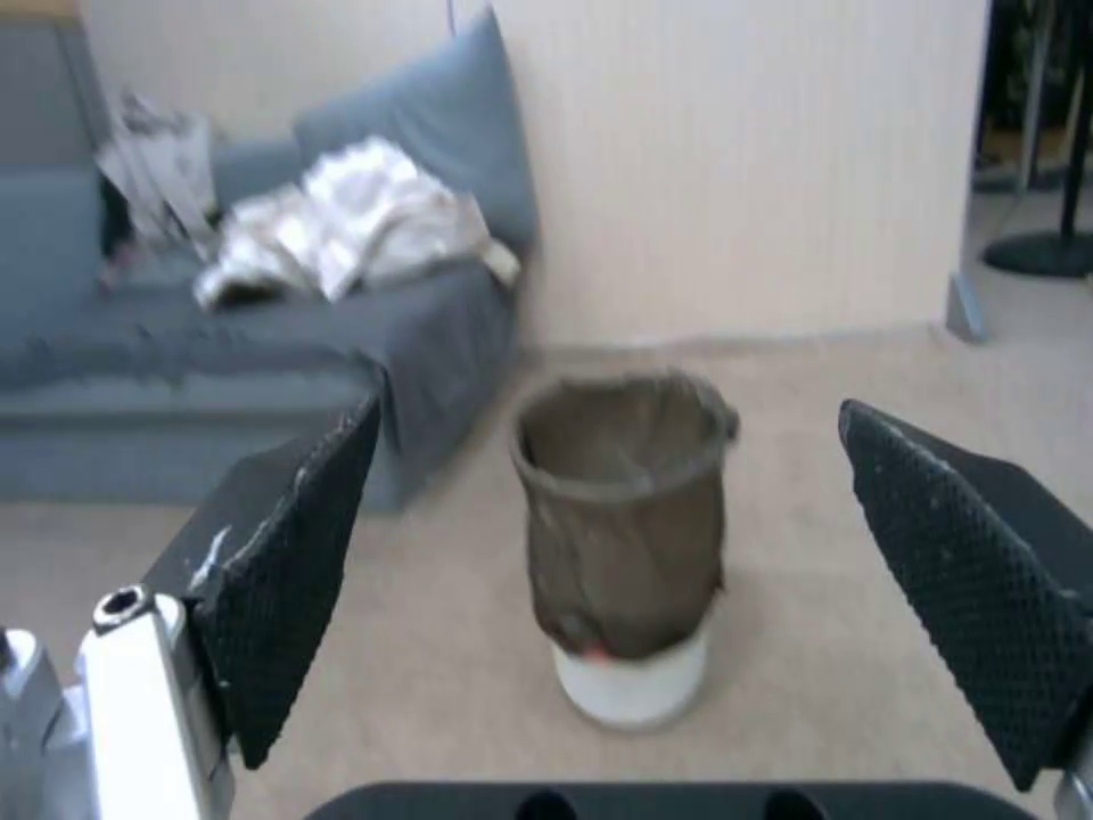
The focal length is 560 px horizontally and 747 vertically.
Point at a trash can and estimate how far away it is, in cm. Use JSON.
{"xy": [625, 536], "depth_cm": 53.5}
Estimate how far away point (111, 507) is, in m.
1.236
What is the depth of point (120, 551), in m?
1.076
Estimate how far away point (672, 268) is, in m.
1.550
